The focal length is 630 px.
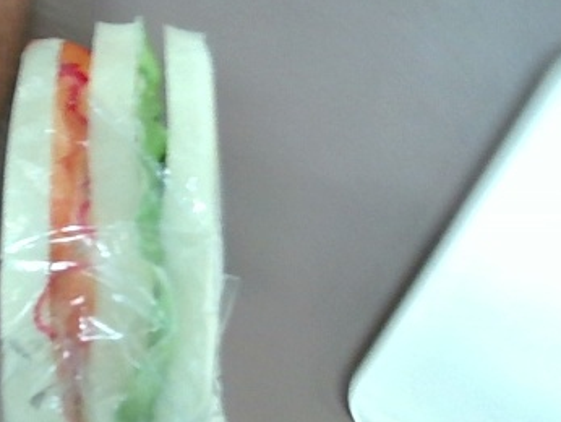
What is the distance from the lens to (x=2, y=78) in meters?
0.297

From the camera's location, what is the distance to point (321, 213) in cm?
37.2

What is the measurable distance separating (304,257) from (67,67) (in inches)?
10.41

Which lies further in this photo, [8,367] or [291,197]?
[291,197]

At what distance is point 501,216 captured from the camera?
1.210 ft

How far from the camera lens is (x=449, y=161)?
14.31 inches

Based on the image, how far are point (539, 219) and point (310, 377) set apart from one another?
0.163m

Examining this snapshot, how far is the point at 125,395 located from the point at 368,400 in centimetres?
31.6

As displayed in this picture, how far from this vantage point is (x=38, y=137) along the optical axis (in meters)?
0.117

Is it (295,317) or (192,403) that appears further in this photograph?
(295,317)

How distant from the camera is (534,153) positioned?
1.180ft

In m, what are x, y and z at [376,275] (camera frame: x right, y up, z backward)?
(0.056, -0.038, -0.382)

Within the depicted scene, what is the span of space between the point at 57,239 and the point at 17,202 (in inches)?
0.42

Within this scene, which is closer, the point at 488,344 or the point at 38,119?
the point at 38,119

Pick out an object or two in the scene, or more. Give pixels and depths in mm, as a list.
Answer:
- sandwich (112, 294): 110 mm

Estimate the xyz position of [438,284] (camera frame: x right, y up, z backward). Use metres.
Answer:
(0.091, -0.043, -0.379)

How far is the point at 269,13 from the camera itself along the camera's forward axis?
1.121 feet

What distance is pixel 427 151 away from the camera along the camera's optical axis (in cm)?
36.2
